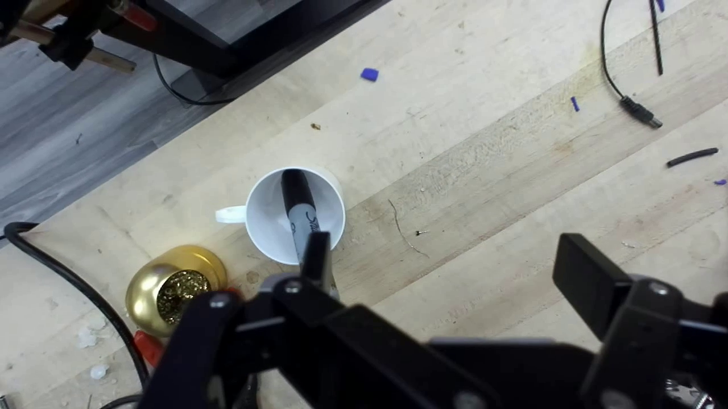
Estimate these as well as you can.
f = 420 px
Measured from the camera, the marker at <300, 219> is 31 centimeters away.
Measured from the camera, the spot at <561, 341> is 41 centimeters away.
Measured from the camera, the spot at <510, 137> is 38 centimeters away.
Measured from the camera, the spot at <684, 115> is 38 centimeters away.
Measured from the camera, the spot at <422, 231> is 39 centimeters away.
